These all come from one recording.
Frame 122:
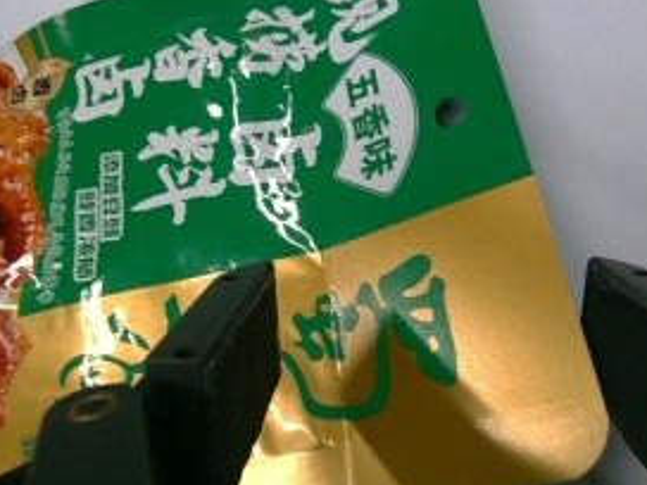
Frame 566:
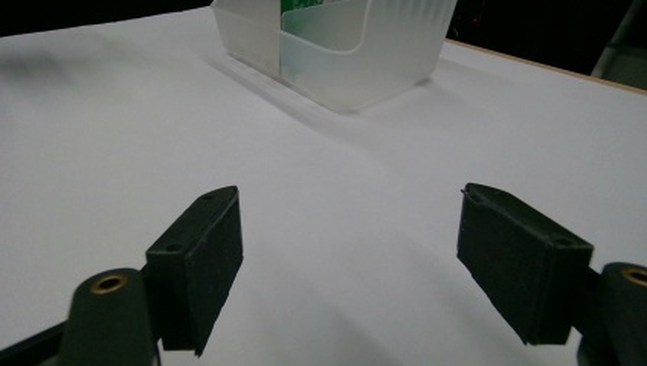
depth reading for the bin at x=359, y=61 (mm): 240
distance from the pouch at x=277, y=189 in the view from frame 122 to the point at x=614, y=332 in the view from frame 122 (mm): 86
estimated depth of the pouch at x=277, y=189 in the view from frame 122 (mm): 135
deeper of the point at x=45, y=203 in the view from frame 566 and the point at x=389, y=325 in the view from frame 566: point at x=45, y=203 in the view from frame 566
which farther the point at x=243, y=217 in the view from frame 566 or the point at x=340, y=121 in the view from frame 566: point at x=340, y=121 in the view from frame 566
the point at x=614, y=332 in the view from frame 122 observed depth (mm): 78
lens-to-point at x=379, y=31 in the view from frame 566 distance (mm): 232
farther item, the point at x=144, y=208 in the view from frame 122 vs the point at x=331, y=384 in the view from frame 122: point at x=144, y=208 in the view from frame 122
